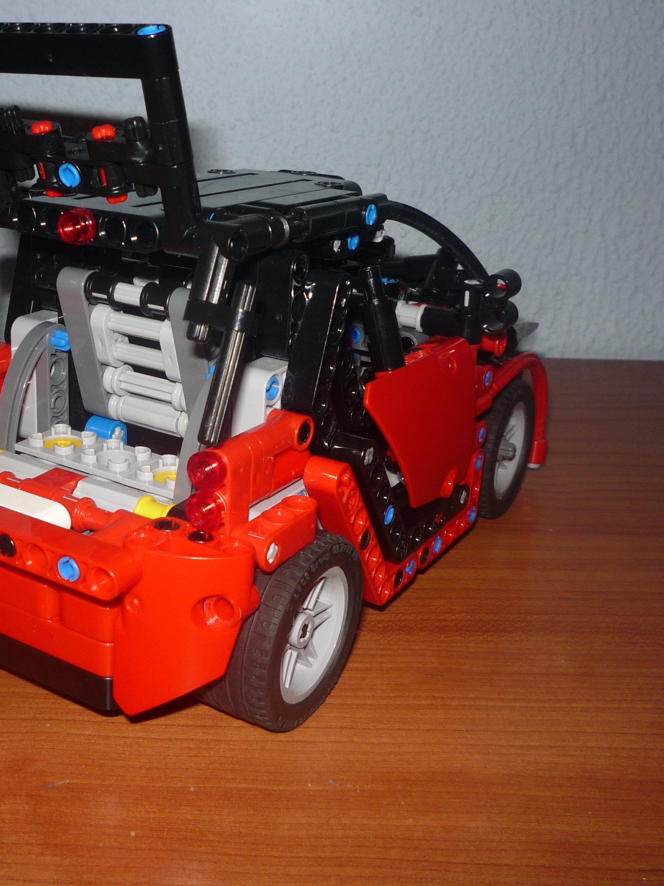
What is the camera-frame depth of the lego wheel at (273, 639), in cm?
23.6
